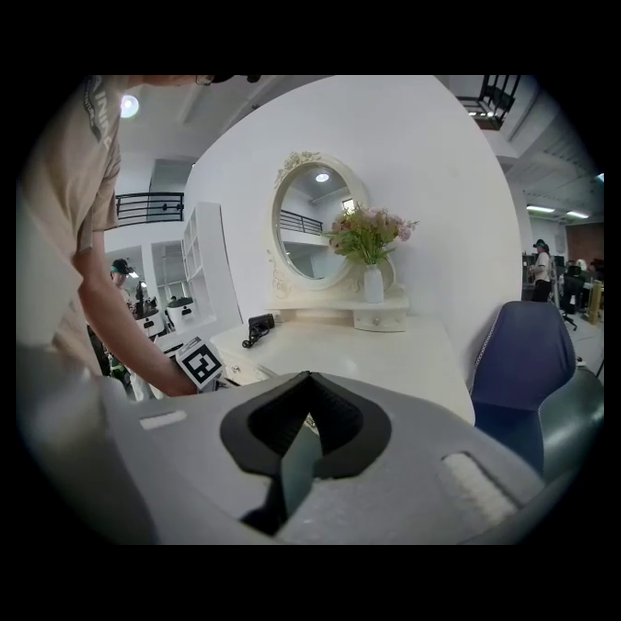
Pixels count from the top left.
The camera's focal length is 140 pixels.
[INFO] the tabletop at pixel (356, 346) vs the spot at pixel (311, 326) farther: the spot at pixel (311, 326)
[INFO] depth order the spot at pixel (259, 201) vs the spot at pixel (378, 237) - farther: the spot at pixel (259, 201)
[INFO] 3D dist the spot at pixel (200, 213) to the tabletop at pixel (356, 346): 61.1 in
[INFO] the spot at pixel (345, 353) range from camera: 13.8 in
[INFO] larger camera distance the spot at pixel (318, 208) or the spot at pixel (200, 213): the spot at pixel (200, 213)
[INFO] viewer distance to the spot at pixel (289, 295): 30.3 in
